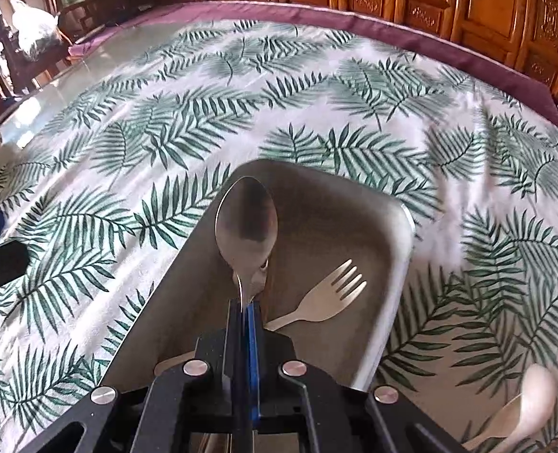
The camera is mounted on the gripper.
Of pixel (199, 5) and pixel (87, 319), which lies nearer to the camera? pixel (87, 319)
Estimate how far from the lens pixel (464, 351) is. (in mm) 168mm
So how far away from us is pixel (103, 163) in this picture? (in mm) 287mm
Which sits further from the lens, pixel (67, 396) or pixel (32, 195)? pixel (32, 195)
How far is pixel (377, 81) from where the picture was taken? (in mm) 346mm
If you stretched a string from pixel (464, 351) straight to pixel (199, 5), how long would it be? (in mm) 1479mm
